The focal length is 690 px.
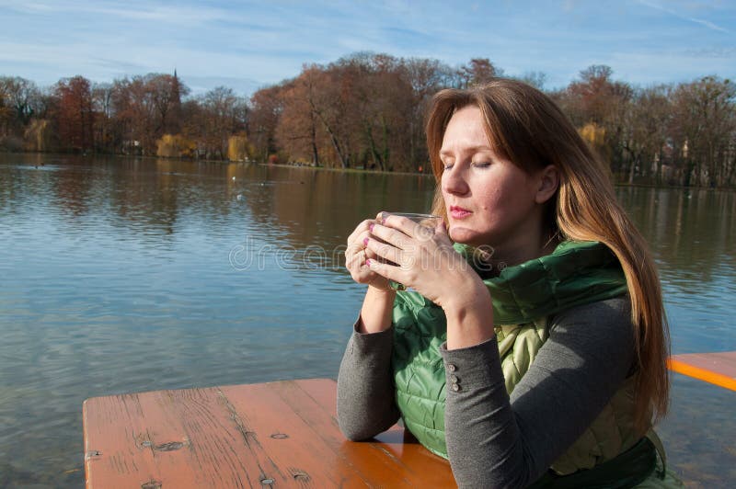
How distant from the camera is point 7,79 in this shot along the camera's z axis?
76188 mm

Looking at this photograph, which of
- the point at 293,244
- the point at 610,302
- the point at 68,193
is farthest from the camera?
the point at 68,193

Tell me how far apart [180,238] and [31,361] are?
6957 mm

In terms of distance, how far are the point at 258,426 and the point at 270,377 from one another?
362 cm

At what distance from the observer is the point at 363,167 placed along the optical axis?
6306 cm

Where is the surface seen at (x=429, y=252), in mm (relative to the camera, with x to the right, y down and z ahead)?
(134, 17, 1500)

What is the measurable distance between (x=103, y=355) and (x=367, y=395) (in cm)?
450

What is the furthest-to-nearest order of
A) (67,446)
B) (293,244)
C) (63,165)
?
(63,165) > (293,244) > (67,446)

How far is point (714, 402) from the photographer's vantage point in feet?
17.9

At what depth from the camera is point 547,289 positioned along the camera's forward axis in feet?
5.34

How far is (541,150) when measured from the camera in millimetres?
1815

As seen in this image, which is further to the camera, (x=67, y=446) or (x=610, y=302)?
(x=67, y=446)

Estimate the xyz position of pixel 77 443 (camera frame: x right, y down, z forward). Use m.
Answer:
(-1.82, 1.25, 4.30)

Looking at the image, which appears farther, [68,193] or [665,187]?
[665,187]

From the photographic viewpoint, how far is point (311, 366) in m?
5.97

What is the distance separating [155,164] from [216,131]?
2577cm

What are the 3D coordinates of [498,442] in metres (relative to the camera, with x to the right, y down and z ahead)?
(0.28, 0.42, 1.46)

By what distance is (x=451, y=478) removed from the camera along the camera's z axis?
179cm

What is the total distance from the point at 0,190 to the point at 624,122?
45.5 metres

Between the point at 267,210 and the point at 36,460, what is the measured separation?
1543cm

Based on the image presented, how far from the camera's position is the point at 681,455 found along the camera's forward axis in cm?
452

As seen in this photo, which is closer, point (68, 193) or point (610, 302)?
point (610, 302)

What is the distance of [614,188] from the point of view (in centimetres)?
189
